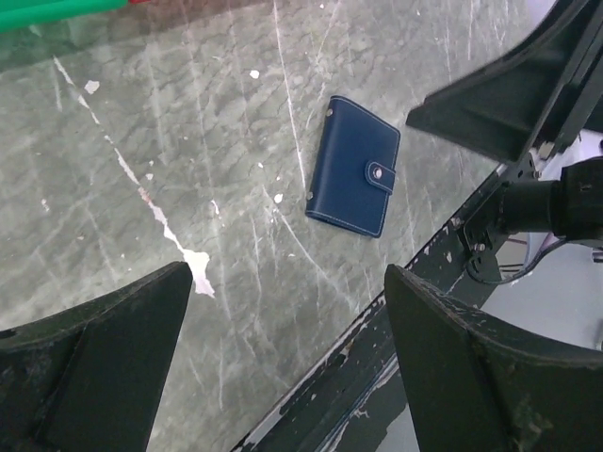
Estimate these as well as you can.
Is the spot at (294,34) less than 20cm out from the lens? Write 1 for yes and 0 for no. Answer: 0
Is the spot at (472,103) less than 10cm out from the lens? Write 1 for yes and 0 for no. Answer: 0
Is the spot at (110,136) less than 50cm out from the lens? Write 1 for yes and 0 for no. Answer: 1
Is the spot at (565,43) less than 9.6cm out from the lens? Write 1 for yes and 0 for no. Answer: 0
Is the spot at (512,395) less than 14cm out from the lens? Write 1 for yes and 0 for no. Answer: 1
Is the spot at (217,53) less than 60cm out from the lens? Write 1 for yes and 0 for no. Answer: 1
